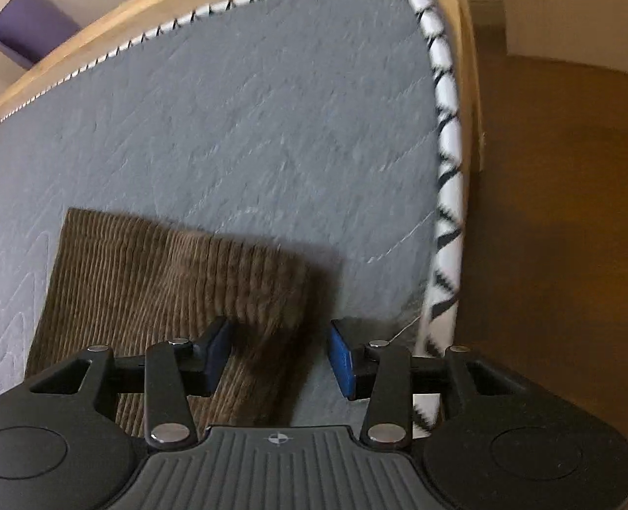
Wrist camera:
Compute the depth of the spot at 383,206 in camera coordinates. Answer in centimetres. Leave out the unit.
17.3
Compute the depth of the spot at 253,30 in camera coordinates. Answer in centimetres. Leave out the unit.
28.5
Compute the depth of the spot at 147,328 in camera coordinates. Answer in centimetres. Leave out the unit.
17.5
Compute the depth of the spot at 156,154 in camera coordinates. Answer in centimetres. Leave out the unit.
27.4
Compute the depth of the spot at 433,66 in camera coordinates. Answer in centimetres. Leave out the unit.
18.9
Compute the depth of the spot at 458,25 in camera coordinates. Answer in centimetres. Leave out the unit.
22.9
